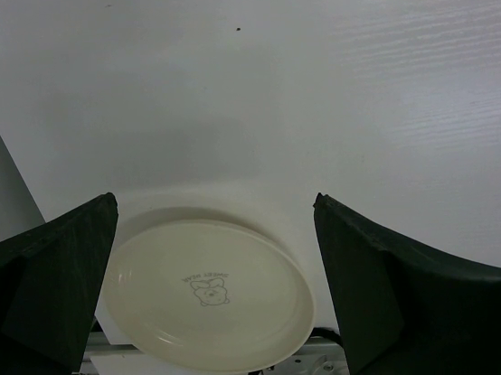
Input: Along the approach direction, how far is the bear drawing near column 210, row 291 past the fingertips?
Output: 4.1 cm.
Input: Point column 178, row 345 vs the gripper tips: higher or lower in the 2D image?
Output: Lower.
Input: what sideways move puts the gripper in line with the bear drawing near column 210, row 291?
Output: Left 1.3 cm.
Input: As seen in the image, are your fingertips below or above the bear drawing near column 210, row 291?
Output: Above.
